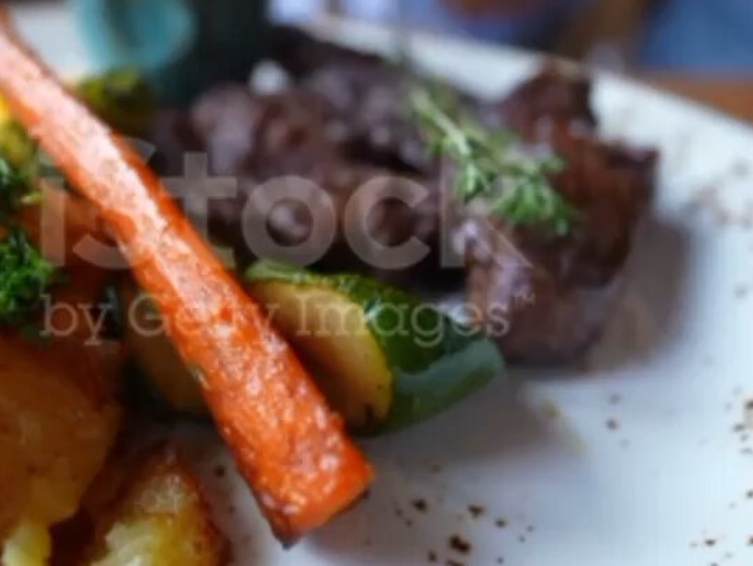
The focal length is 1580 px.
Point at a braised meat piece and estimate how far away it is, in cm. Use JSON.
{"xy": [381, 143], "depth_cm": 36.2}
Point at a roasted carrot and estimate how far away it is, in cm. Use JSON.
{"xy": [188, 293], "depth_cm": 28.5}
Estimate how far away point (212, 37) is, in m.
0.39
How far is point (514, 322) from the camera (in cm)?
30.9
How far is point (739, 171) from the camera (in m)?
0.37
